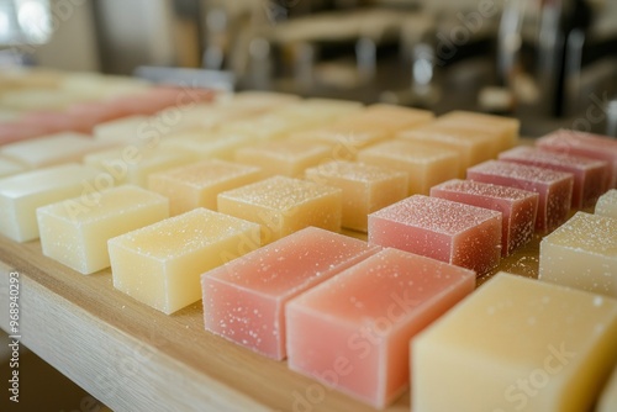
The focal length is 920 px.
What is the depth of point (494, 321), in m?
0.397
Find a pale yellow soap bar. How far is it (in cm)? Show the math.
Position in the image: (178, 255)
Edges: (114, 281), (258, 225)
Size in pixels = √((258 − 114)² + (281 − 225)²) = 155 px
Real size ≈ 8.3 cm
Depth = focal length × real size ÷ size in pixels = 920 × 8.3 ÷ 155 = 49.3 cm
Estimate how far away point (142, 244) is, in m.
0.498
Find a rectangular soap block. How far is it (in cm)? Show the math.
Position in the image: (370, 321)
Edges: (296, 370), (454, 267)
Size in pixels = √((454 − 296)² + (370 − 267)²) = 189 px
Real size ≈ 8.5 cm
Depth = focal length × real size ÷ size in pixels = 920 × 8.5 ÷ 189 = 41.4 cm
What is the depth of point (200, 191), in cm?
58.3
